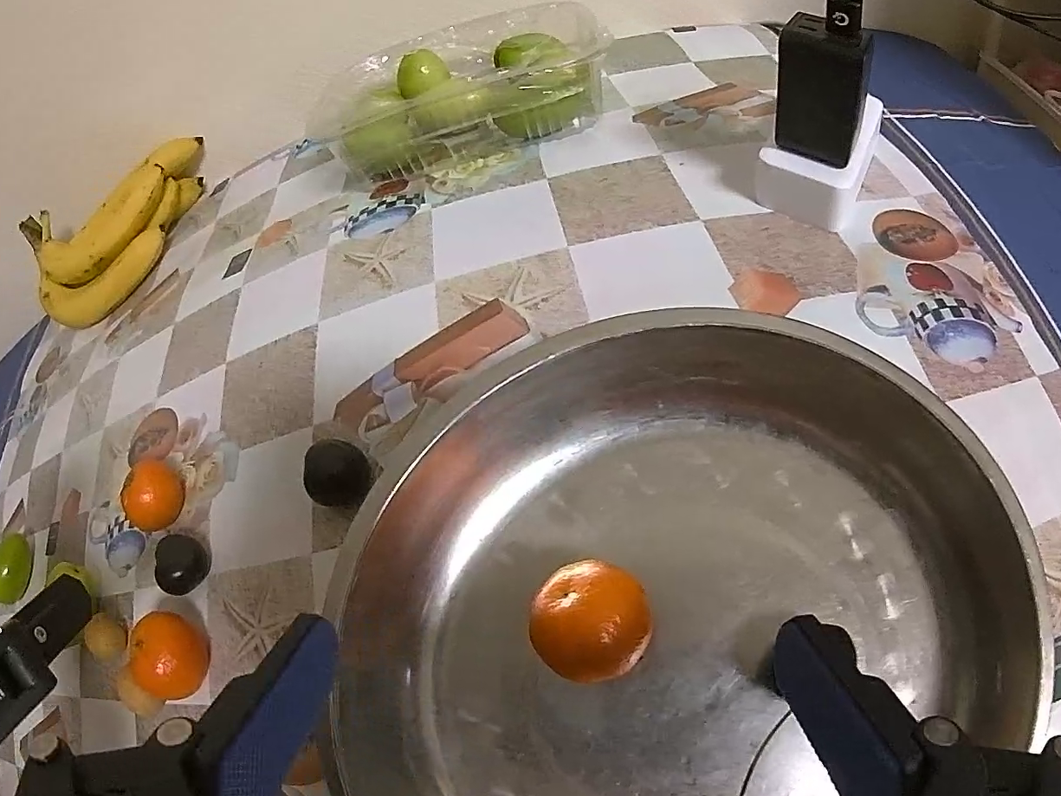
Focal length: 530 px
Input: If you swept your eyes up from the bottom edge of the picture, which of the orange near (591, 618) or the dark round fruit near (336, 465) would you come to first?
Output: the orange
Input: Horizontally in the camera view, the space between the dark round fruit near (336, 465) and the orange near (591, 618) lies on which side of the orange near (591, 618), right or left?
Output: left
Input: To shove the dark round fruit near (336, 465) toward the middle of the image, which side of it do you press on, left or right?
Output: left
